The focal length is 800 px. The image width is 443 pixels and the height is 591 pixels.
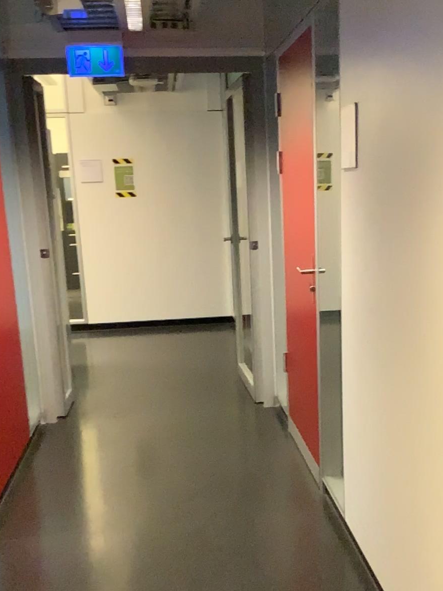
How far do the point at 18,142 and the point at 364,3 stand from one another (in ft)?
8.23

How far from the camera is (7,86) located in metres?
4.34

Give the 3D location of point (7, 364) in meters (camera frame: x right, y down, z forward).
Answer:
(-1.04, 0.34, 3.96)

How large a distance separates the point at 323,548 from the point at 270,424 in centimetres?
172

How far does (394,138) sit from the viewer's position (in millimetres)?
2333

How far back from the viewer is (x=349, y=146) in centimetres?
314

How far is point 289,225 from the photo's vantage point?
14.8ft

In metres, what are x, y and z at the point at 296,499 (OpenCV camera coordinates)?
(0.35, 0.95, 3.65)

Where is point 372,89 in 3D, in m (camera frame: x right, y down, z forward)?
(0.47, -0.63, 2.50)

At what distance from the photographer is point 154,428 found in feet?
15.8

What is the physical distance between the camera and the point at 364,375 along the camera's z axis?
3.16 m

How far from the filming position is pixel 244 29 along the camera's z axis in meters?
4.86

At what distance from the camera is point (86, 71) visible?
4.78m

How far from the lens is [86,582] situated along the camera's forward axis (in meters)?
2.96
